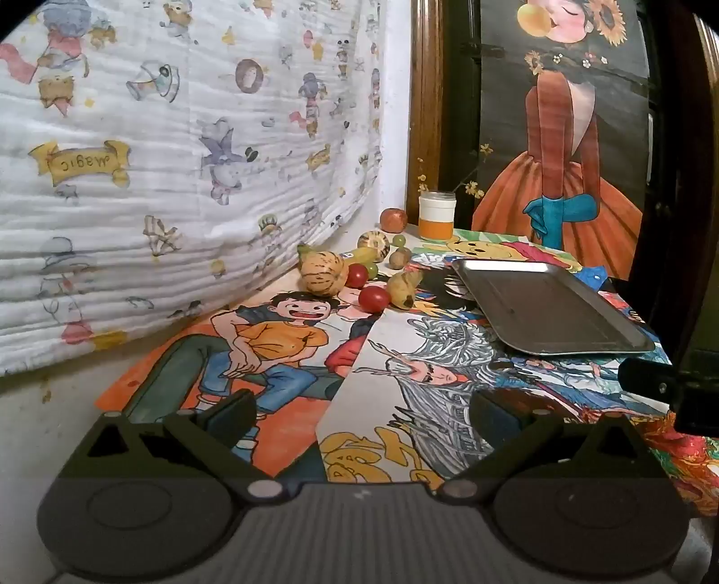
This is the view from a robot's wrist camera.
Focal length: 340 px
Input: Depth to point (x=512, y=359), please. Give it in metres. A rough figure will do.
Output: 0.27
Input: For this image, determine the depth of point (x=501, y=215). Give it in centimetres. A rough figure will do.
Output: 95
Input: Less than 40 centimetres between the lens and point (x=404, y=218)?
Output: Nope
